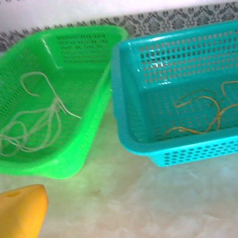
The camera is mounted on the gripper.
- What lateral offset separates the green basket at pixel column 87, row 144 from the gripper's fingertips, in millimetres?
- 88 millimetres to the left
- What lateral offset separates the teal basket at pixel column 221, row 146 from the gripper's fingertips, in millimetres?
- 108 millimetres to the right
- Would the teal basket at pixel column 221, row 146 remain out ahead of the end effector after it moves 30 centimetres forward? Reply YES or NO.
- NO
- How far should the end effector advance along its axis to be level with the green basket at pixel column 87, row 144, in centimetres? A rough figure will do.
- 20 centimetres
